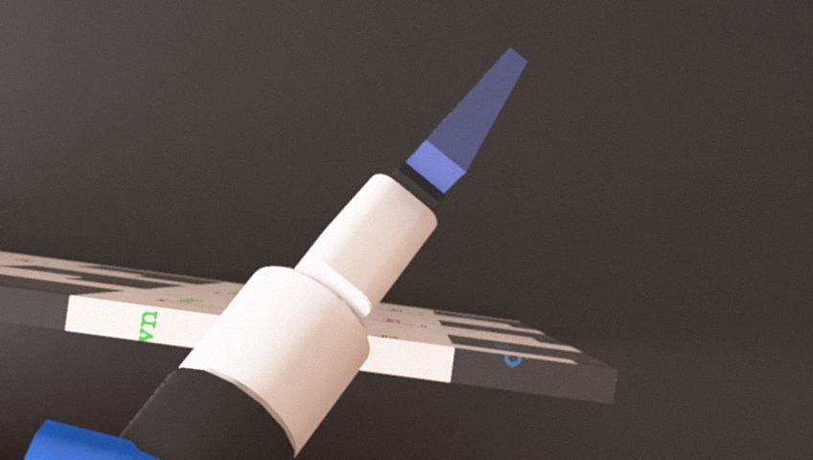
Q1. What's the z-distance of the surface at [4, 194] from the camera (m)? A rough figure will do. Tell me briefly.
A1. It's 2.0 meters away.

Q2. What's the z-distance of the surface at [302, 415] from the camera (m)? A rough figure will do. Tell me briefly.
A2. It's 0.8 meters away.

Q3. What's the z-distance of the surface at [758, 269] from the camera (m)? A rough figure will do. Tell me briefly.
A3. It's 2.0 meters away.

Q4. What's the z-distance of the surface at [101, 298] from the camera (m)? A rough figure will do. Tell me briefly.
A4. It's 1.1 meters away.

